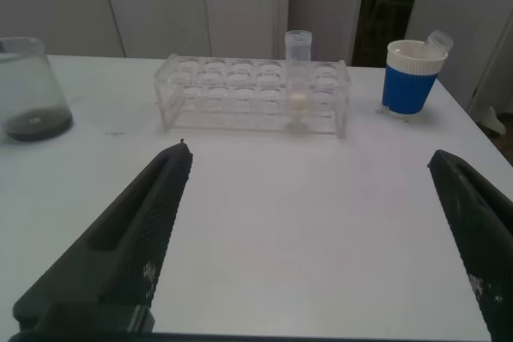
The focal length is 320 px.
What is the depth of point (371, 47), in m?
2.791
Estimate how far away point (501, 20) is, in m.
1.318
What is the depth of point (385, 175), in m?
0.358
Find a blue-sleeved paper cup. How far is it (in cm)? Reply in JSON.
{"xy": [412, 70], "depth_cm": 40.5}
